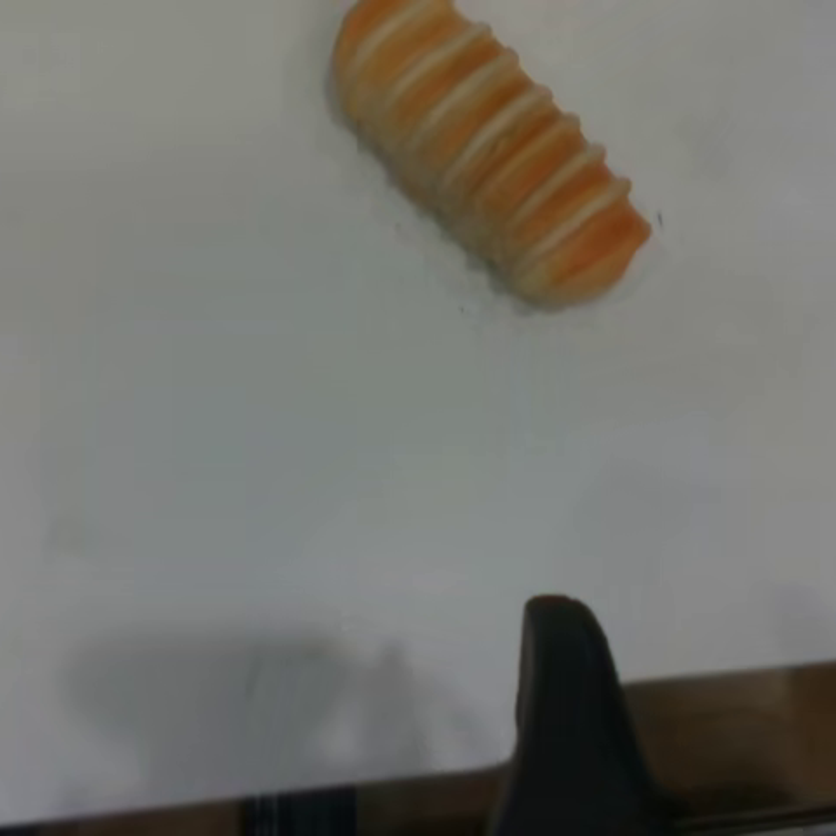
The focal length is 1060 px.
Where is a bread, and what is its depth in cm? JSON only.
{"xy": [474, 140], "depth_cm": 39.6}
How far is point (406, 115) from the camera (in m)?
0.402
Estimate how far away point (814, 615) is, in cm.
41.8
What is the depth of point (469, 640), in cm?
40.2
